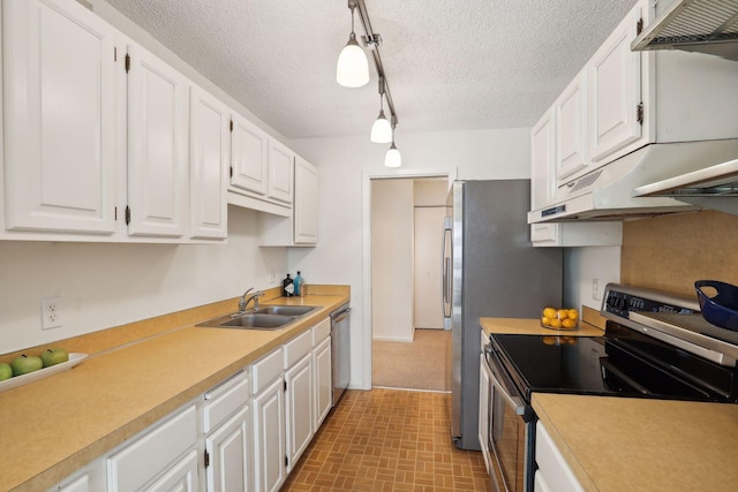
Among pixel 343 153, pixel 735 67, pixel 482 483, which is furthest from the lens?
pixel 343 153

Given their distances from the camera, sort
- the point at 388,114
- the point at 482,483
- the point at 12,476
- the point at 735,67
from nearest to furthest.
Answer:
the point at 12,476
the point at 735,67
the point at 482,483
the point at 388,114

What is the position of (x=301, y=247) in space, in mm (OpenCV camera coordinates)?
(-675, 12, 3320)

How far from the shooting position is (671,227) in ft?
4.76

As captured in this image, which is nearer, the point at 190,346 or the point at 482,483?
the point at 190,346

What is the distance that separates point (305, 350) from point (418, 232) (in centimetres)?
355

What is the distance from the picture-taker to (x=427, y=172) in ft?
10.5

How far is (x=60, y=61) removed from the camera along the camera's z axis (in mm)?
1016

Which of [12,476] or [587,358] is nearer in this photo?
[12,476]

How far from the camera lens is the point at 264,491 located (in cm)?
163

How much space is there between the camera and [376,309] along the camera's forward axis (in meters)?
4.88

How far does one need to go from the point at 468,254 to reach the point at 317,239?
1622 mm

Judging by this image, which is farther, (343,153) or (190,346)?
(343,153)

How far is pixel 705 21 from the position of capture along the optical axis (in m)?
0.84

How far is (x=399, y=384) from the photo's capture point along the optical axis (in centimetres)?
337

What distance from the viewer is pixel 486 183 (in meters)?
2.27

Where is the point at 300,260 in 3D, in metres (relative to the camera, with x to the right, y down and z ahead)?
(-0.70, 0.15, 3.40)

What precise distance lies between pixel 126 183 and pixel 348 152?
2.32m

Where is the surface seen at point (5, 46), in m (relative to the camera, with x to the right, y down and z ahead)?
(-0.98, -0.53, 0.89)

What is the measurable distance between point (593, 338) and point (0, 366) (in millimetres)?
2506

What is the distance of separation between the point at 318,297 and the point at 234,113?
70.1 inches

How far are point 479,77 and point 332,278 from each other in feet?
7.03

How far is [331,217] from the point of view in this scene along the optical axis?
11.0 ft
